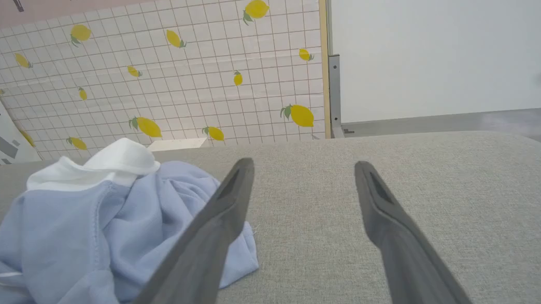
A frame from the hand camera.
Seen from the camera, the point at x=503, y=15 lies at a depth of 779 mm.
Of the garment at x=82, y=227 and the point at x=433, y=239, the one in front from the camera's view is the garment at x=82, y=227.
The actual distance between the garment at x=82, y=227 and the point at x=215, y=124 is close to 802 mm.
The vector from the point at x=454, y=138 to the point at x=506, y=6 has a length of 819 mm.
